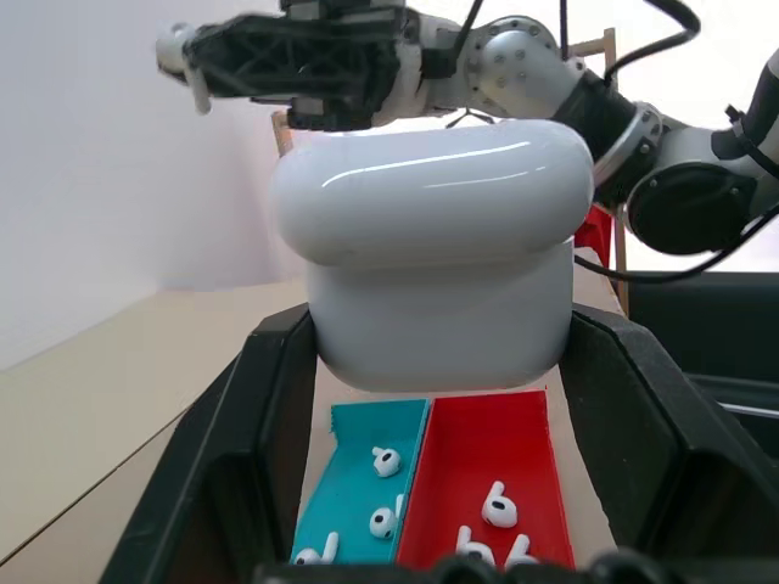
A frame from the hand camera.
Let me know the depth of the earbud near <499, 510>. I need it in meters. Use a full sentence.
From the lens, the earbud near <499, 510> is about 0.237 m away.

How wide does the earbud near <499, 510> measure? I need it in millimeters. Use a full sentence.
To grasp the earbud near <499, 510>, the gripper must open about 15 mm.

